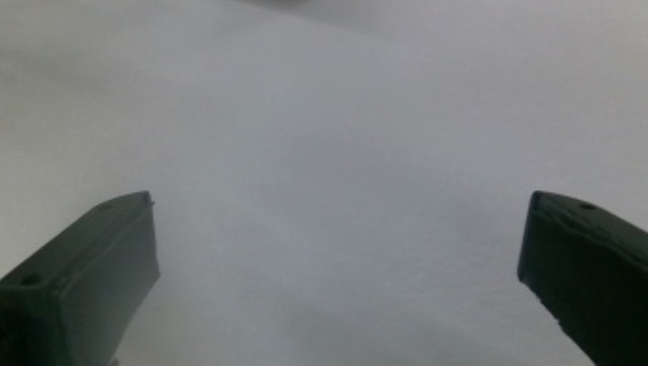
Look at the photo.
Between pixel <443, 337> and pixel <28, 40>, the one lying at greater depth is pixel <28, 40>.
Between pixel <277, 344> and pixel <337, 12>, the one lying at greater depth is pixel <337, 12>.
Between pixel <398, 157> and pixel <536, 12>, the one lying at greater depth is pixel <536, 12>.
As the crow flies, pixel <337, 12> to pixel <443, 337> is twenty centimetres.
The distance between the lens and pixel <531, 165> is seventeen centimetres.
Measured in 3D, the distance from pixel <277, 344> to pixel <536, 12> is twenty-four centimetres.
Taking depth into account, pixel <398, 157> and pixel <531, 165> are five centimetres apart.
